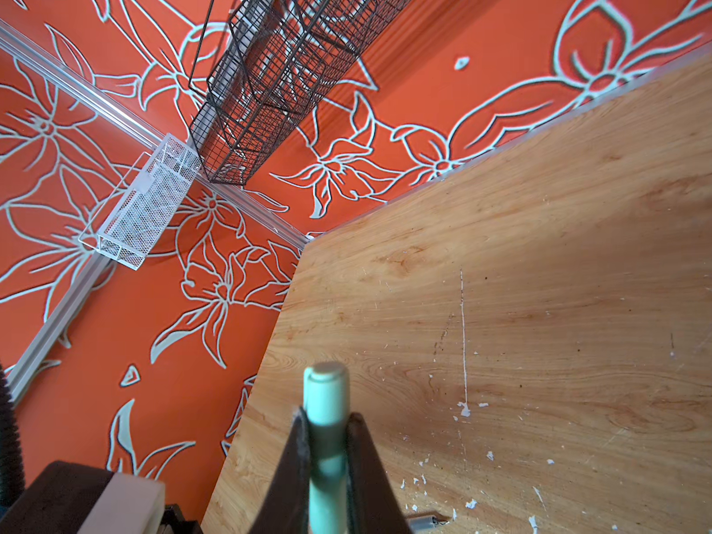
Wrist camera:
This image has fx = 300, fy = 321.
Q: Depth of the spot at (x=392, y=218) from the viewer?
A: 0.626 m.
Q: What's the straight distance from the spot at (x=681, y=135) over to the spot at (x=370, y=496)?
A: 0.432 m.
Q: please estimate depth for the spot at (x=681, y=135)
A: 0.317 m.
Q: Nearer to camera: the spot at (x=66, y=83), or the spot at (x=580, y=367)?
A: The spot at (x=580, y=367).
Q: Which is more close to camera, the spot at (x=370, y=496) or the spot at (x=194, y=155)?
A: The spot at (x=370, y=496).
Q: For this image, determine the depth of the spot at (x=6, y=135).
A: 0.537 m.
